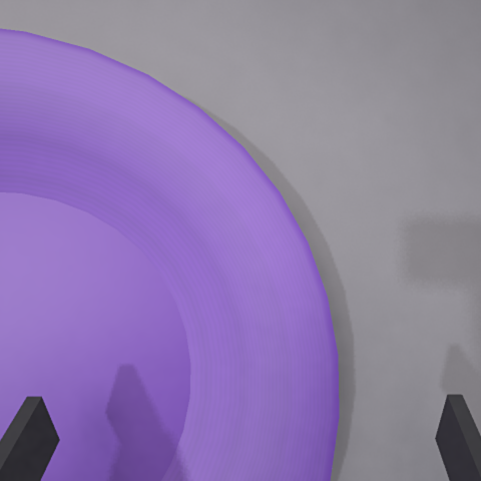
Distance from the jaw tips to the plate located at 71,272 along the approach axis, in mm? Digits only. 47
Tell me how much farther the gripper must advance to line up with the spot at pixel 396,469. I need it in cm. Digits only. 2.4
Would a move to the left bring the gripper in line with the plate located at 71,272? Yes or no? yes
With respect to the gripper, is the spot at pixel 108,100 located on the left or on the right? left
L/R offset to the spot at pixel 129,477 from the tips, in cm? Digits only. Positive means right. -4.2
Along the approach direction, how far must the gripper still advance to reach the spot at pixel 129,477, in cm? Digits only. 0.8
